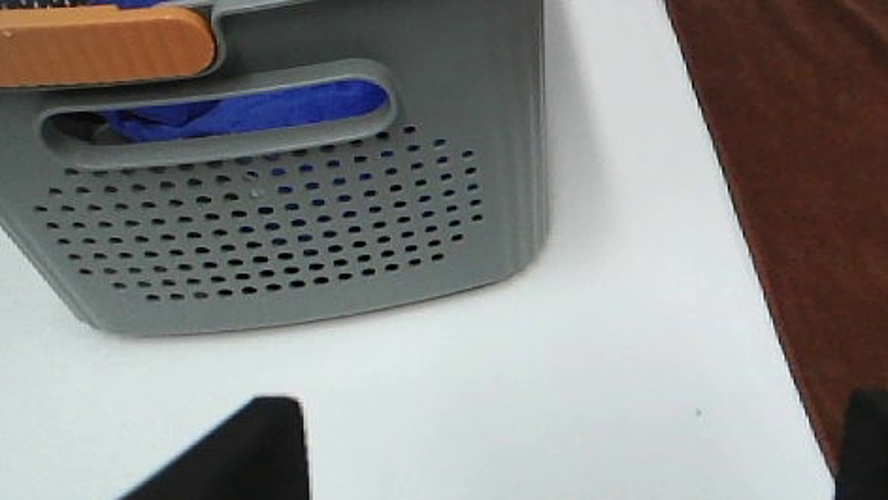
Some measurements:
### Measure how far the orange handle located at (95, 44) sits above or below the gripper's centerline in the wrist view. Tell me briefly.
Just 2.0 centimeters up.

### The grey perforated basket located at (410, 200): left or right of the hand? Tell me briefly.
left

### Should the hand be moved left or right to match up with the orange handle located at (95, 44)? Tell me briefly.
Left, I think.

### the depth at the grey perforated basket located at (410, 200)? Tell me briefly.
Depth: 38.5 centimeters.

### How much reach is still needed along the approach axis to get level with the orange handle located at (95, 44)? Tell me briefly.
18.6 centimeters in the pointing direction.

